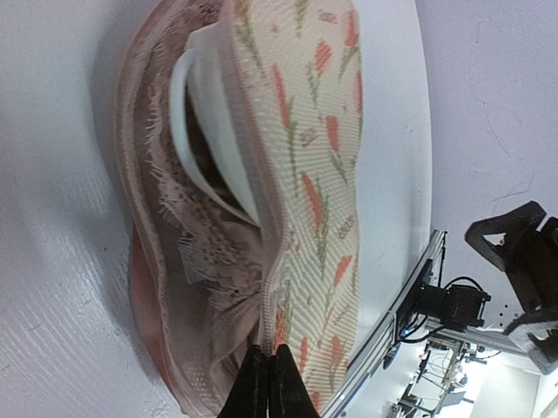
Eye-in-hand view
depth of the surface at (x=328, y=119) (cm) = 15.1
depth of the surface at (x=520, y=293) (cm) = 18.1
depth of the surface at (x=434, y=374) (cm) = 233.4
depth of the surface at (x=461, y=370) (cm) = 226.4
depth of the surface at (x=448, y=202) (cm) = 59.0
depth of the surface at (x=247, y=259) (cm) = 11.4
